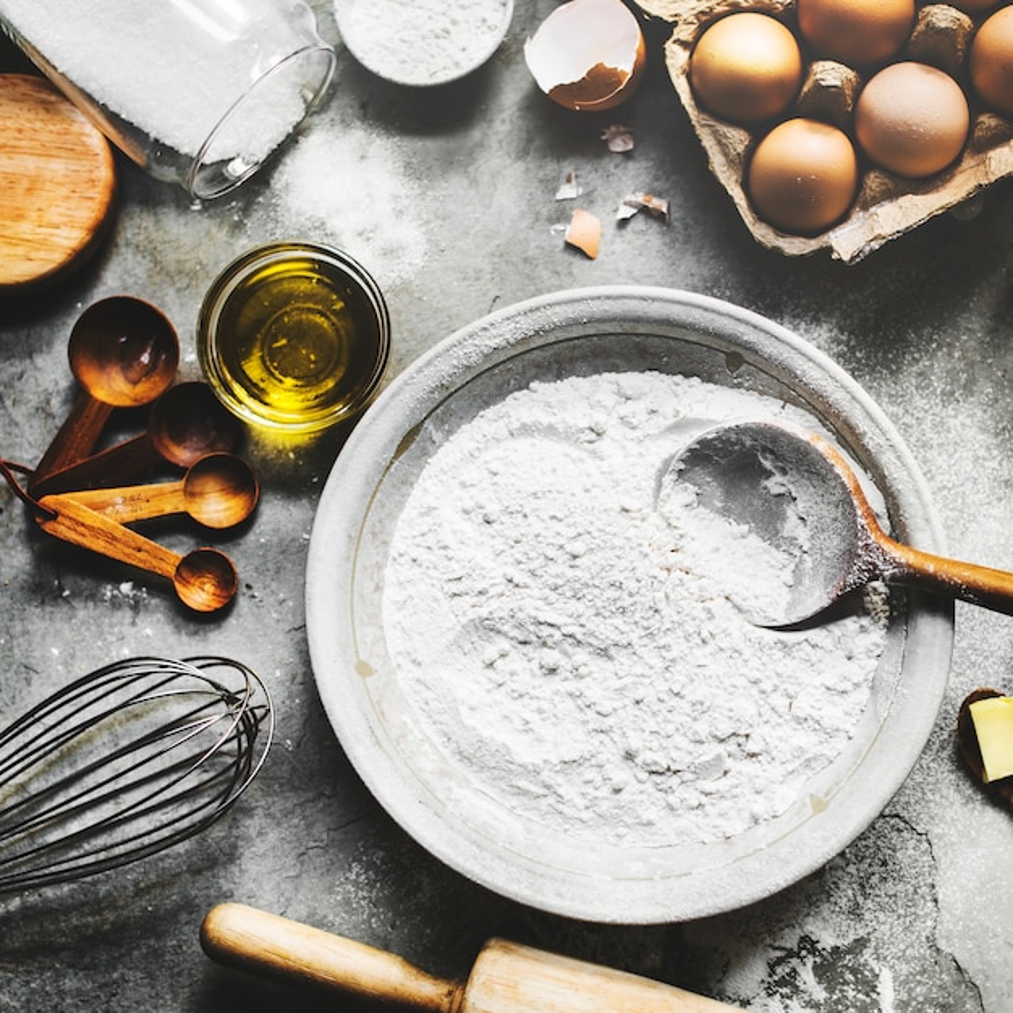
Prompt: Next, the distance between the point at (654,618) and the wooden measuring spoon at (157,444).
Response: 21.2 centimetres

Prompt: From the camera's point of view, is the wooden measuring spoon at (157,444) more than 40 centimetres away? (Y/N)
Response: Y

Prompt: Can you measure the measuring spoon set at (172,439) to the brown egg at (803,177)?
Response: 27.0 centimetres

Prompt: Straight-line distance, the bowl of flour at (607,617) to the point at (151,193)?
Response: 26.2 centimetres

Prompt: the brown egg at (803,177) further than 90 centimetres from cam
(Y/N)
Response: N

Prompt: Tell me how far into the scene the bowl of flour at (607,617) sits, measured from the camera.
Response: 53.9 centimetres

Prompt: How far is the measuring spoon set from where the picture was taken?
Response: 59.5 centimetres

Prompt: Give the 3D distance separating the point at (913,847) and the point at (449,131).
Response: 34.6 centimetres

